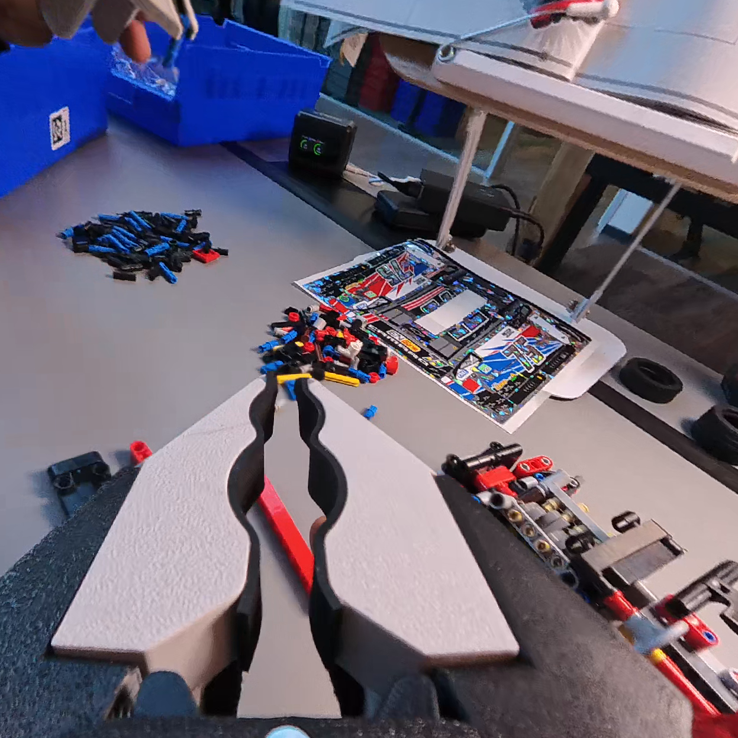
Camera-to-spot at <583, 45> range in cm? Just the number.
34.0
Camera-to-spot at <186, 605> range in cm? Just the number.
6.2
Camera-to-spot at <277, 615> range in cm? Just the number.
17.7
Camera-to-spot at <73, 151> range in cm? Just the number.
48.5
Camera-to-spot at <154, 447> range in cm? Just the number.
22.2
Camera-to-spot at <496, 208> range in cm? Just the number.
57.5
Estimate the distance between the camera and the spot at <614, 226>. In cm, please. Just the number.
365.5
